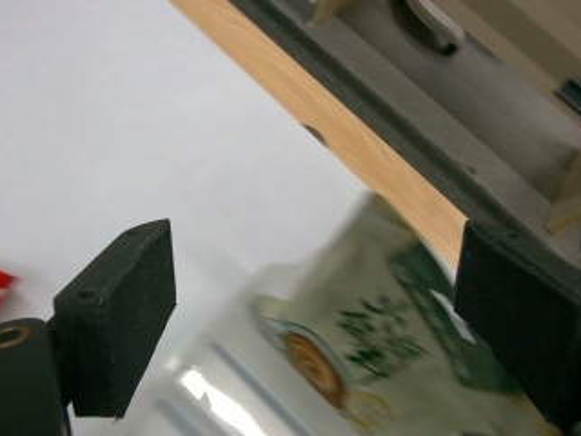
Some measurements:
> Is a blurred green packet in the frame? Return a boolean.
true
